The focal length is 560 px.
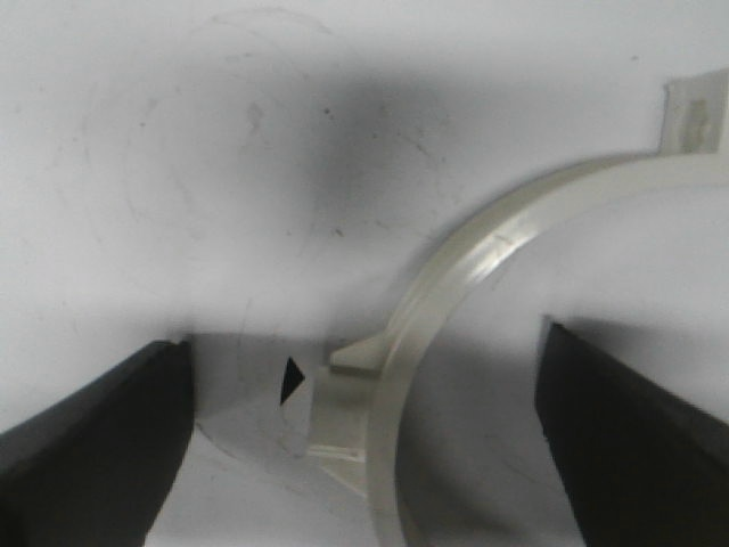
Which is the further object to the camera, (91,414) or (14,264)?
(14,264)

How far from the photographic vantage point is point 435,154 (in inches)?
4.79

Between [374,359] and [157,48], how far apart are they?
0.08 metres

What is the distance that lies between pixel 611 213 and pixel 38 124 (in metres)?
0.13

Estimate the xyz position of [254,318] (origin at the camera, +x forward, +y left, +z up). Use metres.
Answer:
(0.126, 0.025, -0.016)

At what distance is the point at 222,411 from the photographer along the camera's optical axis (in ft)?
0.42

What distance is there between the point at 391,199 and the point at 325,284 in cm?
2.4

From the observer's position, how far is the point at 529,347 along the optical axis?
128 millimetres

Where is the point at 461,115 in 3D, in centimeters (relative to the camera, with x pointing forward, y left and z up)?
(12.1, -2.1, 2.9)

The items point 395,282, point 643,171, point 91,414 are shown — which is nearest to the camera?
point 91,414

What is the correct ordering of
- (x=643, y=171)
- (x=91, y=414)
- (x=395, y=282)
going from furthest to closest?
(x=395, y=282), (x=643, y=171), (x=91, y=414)

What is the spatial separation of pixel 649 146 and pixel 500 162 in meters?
0.03

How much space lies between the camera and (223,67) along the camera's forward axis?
0.12 metres

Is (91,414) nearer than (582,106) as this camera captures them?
Yes

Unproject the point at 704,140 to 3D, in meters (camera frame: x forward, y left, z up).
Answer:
(0.108, -0.065, 0.021)

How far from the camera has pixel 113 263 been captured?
12.5 cm

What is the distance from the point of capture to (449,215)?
0.405ft

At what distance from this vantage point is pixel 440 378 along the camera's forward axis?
0.13m

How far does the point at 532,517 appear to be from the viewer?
133 mm

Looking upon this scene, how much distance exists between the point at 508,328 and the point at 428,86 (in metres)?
0.06

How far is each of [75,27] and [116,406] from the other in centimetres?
8.1

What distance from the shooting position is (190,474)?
0.431 feet
